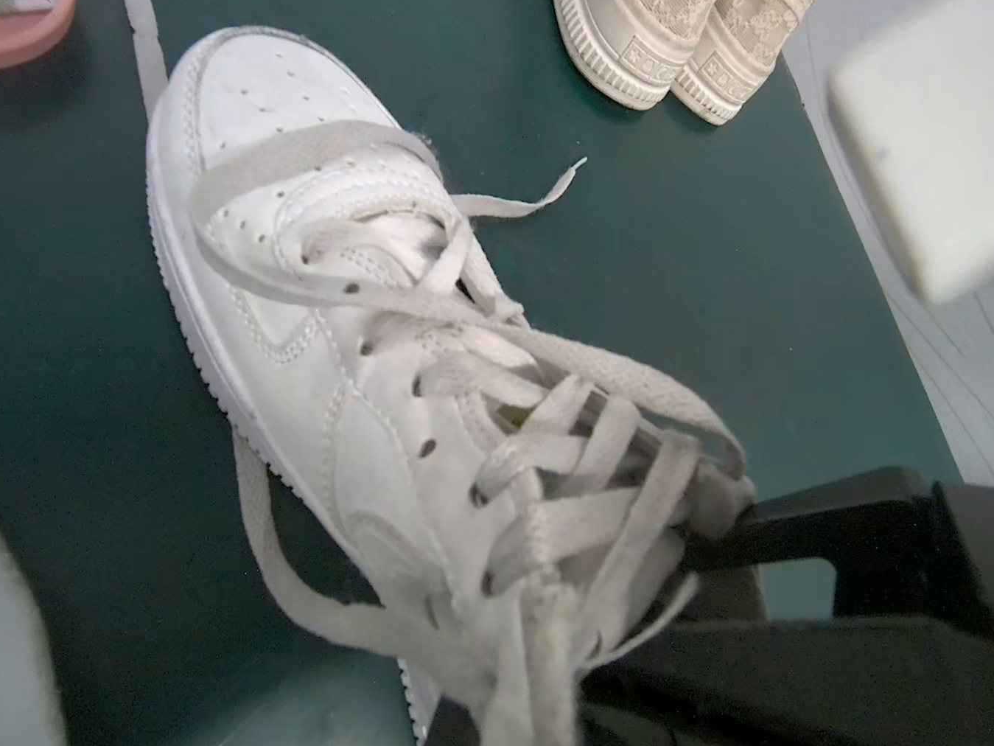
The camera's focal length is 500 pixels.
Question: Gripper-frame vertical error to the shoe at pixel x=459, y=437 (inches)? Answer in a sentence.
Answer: Shift 1.6 in up.

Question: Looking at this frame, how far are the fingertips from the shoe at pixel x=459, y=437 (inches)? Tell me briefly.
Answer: 1.8 in away.

